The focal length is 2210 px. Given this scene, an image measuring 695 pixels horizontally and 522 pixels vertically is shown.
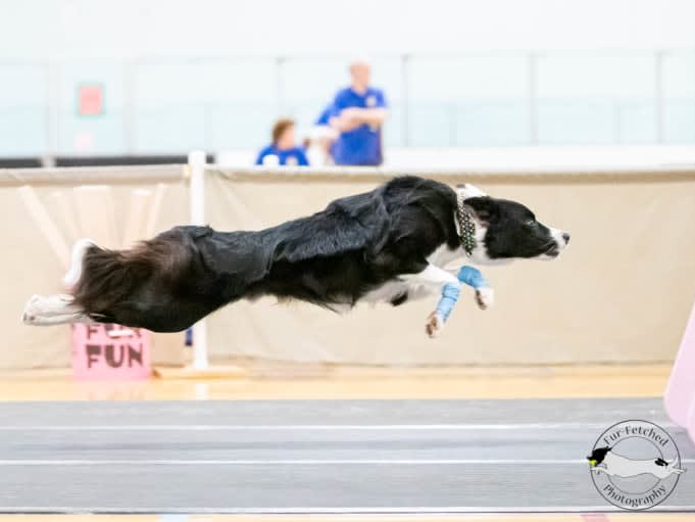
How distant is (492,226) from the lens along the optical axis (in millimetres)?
9357

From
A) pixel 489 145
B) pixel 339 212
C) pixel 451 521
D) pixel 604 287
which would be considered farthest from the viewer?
pixel 489 145

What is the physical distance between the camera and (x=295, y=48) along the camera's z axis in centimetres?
2622

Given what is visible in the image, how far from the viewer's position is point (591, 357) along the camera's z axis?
1529 centimetres

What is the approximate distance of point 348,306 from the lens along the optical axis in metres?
9.30

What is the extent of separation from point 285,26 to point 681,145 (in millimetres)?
5827

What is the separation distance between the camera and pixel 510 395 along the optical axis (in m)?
13.2

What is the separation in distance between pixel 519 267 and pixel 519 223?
5620 mm

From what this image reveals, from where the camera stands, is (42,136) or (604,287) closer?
(604,287)

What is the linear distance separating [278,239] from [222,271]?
0.27 m

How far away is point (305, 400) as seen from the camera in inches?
499

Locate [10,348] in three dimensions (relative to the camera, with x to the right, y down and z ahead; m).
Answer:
(-2.33, 0.61, 15.32)

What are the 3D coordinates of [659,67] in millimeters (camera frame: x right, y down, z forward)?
(3282, -2027, 23250)

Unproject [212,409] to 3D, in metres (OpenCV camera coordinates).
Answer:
(-0.73, 0.80, 12.01)

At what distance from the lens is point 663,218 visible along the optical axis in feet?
50.3

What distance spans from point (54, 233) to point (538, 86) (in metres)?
9.06

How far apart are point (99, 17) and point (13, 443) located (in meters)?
17.1

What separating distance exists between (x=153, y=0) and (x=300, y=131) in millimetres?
4690

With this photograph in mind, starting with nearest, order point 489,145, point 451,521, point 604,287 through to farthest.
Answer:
point 451,521 < point 604,287 < point 489,145

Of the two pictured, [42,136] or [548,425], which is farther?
[42,136]

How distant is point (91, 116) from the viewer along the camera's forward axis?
23.3 meters

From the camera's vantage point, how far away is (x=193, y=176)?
49.8 feet

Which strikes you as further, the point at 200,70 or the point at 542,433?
the point at 200,70
